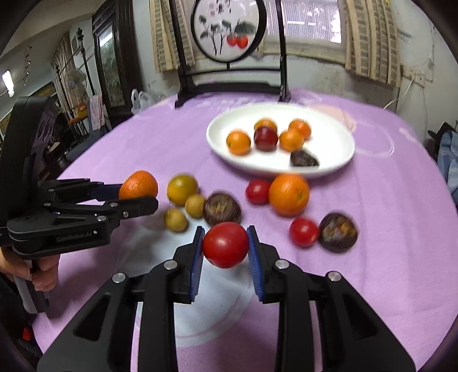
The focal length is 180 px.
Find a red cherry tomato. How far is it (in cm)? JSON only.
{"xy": [225, 244], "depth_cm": 9.9}
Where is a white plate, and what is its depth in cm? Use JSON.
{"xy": [331, 144], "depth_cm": 26.8}
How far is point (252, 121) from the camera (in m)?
0.35
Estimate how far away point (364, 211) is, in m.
0.17
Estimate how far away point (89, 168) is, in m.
0.32
